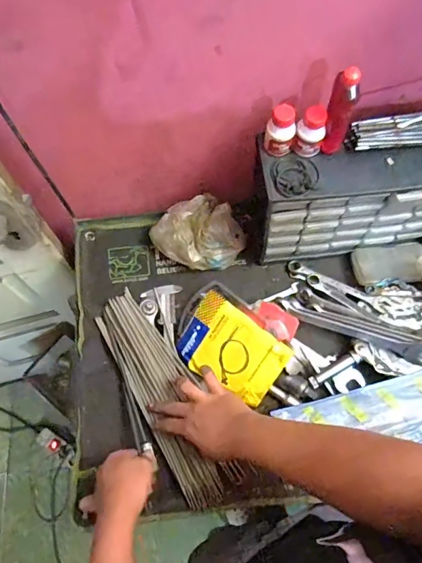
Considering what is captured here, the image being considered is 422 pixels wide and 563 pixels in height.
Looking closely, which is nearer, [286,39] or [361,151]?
[286,39]

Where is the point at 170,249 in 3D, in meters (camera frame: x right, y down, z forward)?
(-0.071, -0.056, 0.750)

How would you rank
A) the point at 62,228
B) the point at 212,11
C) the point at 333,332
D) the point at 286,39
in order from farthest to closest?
the point at 62,228 → the point at 333,332 → the point at 286,39 → the point at 212,11

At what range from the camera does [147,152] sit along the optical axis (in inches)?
28.37

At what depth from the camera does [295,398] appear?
0.68 meters

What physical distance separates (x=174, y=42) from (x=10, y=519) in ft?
4.56

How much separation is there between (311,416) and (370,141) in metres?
0.40

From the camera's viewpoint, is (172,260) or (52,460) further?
(52,460)

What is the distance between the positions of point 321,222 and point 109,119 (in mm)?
355

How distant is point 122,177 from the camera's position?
2.496ft

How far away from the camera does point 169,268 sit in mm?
785

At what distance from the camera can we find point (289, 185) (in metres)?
0.60

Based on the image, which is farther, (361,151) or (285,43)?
(361,151)

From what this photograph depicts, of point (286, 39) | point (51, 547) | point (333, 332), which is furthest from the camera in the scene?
point (51, 547)

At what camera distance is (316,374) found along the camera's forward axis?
694 mm

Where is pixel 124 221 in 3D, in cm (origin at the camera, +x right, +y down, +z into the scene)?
(-16.8, -11.7, 84.0)

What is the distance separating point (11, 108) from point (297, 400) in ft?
1.94

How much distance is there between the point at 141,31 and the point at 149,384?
495mm

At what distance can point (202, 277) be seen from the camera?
782 millimetres

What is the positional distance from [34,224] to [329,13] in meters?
0.53

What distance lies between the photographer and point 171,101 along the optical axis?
24.52 inches

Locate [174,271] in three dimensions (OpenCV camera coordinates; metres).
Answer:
(-0.067, -0.018, 0.785)

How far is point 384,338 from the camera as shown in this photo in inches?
26.84
